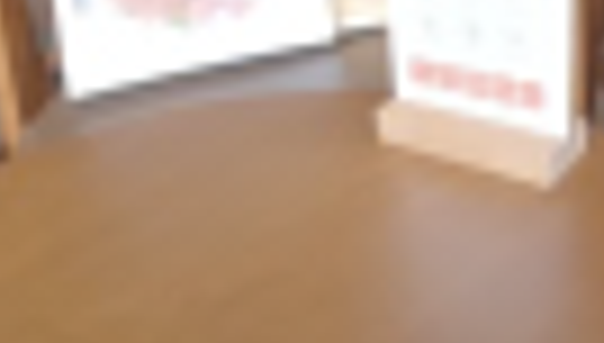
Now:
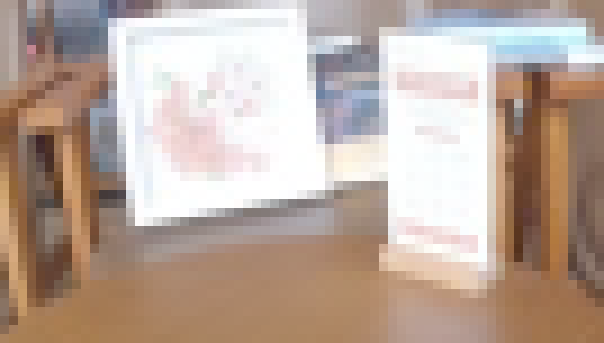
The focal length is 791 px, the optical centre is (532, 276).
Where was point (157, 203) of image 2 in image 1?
[102, 62]
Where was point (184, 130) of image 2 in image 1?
out of view
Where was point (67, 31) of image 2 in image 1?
out of view
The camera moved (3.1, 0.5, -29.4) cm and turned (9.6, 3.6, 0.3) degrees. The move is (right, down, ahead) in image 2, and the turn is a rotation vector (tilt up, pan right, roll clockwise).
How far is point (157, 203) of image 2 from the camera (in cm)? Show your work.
Match in image 1: (102, 62)
Lens distortion: too large to triangulate
Depth ≈ 97.0 cm
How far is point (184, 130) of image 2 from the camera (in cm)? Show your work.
Match in image 1: out of view, so can't triangulate
Depth ≈ 99.2 cm
